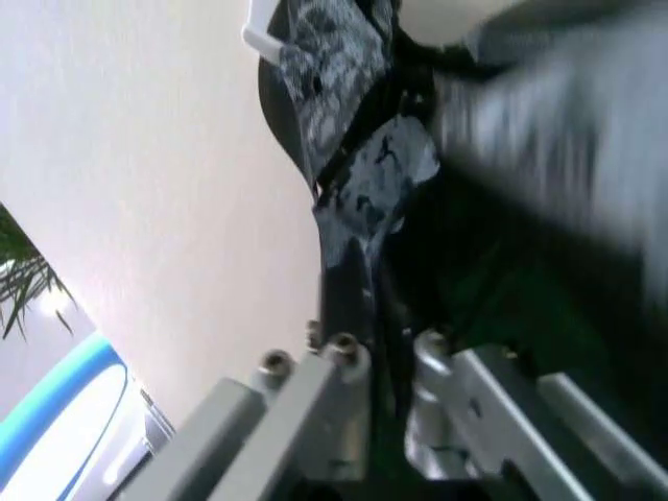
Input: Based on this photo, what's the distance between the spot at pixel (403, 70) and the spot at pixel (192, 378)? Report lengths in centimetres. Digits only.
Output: 44.7
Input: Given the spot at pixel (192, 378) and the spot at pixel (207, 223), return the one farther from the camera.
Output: spot at pixel (192, 378)
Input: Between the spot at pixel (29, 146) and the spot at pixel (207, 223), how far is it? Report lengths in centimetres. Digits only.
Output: 35.5
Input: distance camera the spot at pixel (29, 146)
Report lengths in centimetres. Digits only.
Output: 45.6
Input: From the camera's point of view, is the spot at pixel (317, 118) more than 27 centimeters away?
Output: no
